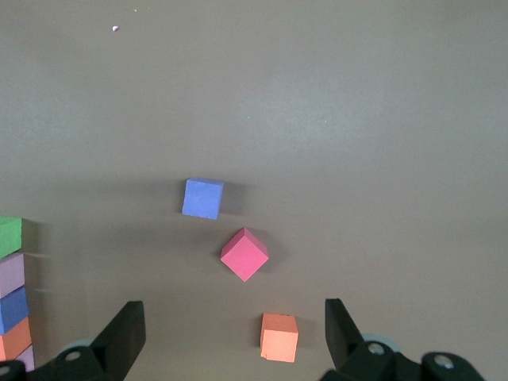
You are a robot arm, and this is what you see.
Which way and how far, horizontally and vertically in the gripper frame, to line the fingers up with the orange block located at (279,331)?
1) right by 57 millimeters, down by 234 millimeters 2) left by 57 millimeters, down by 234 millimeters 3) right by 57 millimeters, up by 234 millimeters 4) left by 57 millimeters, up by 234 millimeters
1)

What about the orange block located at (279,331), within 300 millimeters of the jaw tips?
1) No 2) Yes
1)

